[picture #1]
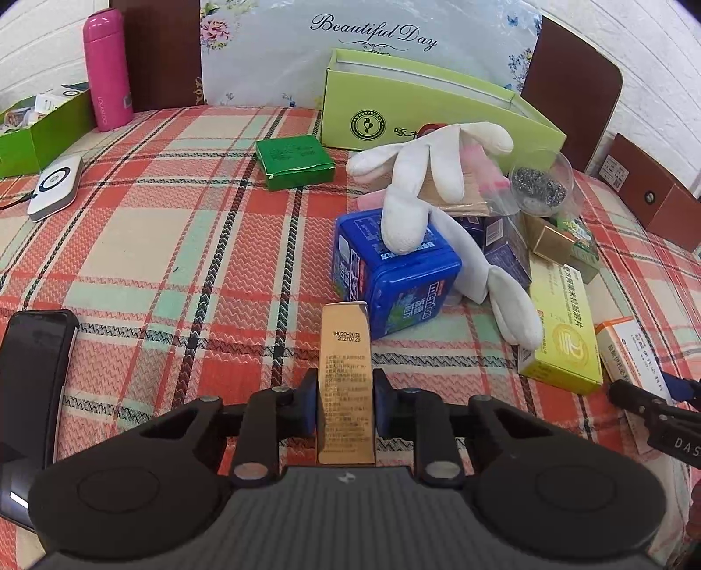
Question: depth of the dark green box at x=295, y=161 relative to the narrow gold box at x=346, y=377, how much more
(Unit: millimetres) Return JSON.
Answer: {"value_mm": 143}

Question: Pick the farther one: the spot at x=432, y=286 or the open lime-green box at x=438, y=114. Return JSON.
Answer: {"value": "open lime-green box at x=438, y=114"}

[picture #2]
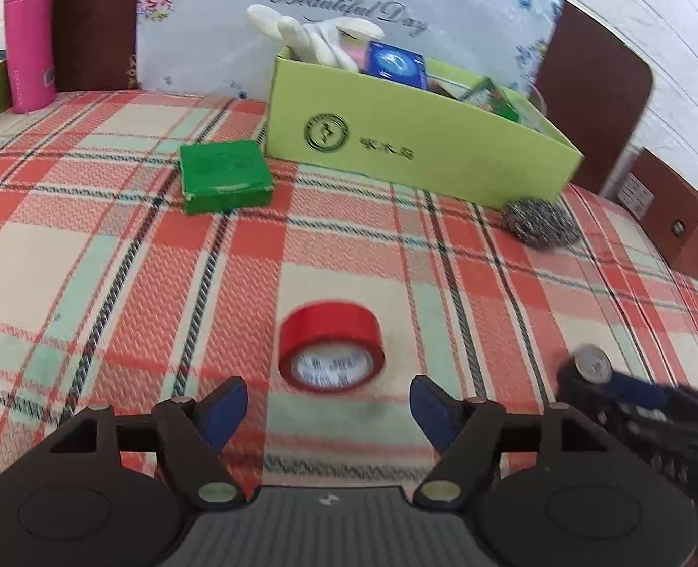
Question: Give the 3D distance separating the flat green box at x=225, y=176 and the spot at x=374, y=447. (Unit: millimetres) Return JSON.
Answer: {"value_mm": 191}

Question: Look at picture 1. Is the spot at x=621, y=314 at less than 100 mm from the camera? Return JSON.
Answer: {"value": false}

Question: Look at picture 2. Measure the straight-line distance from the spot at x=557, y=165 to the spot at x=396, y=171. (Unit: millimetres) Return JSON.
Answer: {"value_mm": 152}

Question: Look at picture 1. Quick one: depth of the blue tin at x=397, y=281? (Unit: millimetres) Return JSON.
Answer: {"value_mm": 154}

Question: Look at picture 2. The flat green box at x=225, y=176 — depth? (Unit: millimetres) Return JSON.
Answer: {"value_mm": 237}

